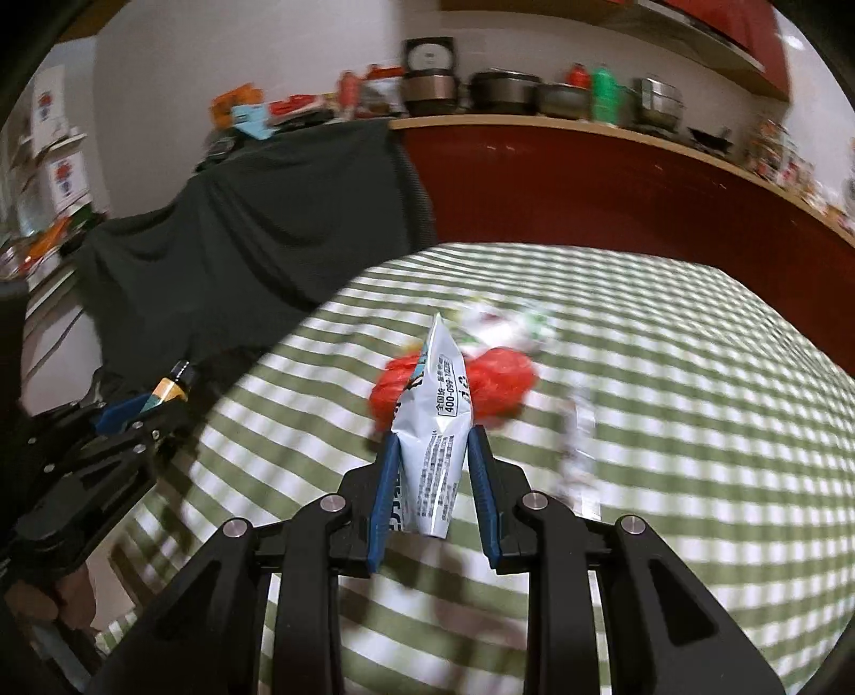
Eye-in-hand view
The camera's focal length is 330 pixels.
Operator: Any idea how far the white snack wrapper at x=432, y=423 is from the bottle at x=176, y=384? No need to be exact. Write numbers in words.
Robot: Seventeen centimetres.
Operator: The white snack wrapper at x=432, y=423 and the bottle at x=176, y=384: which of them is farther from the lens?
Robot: The bottle.
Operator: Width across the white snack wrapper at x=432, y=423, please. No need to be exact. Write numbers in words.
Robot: Three centimetres.
